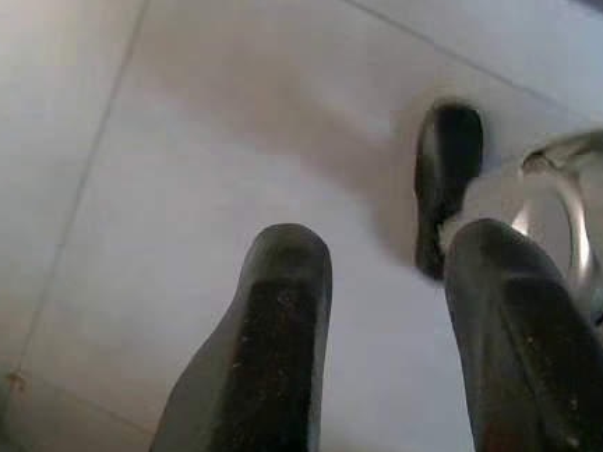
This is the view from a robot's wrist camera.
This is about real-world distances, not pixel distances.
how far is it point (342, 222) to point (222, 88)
roughly 19.3 cm
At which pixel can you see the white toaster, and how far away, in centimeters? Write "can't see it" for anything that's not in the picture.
can't see it
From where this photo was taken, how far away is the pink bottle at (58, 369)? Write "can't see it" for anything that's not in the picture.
can't see it
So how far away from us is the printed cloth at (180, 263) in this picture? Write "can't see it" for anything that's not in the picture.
can't see it
